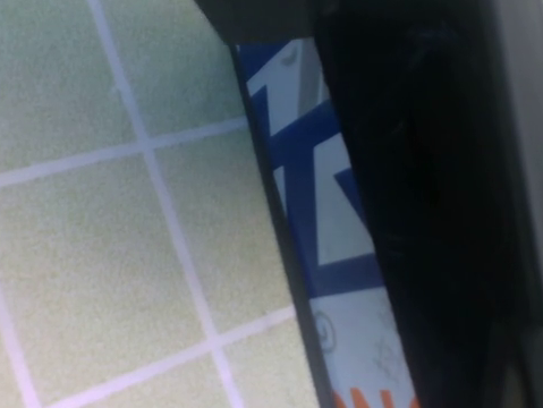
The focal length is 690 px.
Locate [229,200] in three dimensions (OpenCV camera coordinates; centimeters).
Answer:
(-1.0, -0.1, 15.8)

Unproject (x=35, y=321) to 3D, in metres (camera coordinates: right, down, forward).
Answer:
(-0.046, 0.023, 0.135)

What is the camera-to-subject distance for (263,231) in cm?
16.0

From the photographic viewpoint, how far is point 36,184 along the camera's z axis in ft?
0.462

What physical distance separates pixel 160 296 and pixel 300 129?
0.047 m

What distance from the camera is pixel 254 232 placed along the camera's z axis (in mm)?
159

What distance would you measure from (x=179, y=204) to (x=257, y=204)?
0.019 metres

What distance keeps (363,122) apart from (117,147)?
0.053 metres

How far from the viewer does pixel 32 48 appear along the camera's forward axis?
14.7cm

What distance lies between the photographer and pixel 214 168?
0.158m

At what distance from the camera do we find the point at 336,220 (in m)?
0.144

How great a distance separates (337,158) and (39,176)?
0.198 ft

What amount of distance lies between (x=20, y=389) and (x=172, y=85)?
7.2 centimetres

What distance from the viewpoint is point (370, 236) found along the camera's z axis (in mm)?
134

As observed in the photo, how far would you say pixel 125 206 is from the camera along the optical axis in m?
0.147

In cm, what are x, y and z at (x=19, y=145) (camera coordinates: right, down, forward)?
(-5.0, -1.2, 14.1)

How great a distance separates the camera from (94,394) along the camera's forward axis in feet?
0.448

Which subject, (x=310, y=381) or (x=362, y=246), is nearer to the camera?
(x=362, y=246)

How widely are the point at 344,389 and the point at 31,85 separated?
0.092 meters

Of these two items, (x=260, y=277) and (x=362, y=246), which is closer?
(x=362, y=246)
